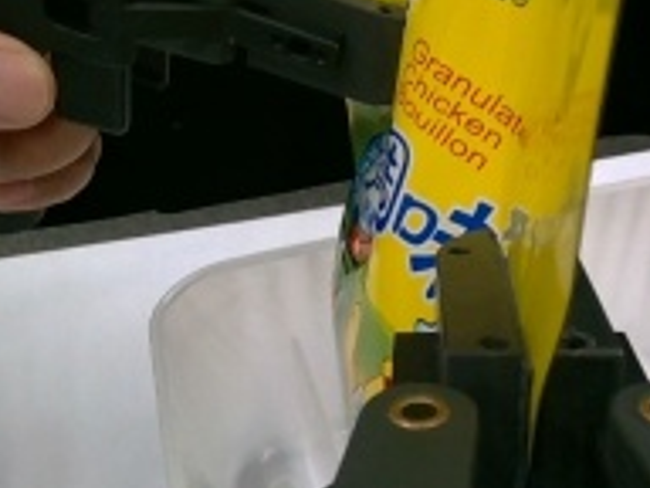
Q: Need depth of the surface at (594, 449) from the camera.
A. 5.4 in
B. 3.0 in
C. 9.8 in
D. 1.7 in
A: B
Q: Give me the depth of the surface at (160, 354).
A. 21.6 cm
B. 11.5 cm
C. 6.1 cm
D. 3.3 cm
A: A
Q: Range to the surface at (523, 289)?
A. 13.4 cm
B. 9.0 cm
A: B
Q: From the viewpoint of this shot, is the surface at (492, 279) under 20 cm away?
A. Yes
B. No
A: A
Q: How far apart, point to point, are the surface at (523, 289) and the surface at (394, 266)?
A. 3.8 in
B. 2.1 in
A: B
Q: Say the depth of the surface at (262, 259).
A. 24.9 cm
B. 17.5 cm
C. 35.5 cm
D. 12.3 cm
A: A
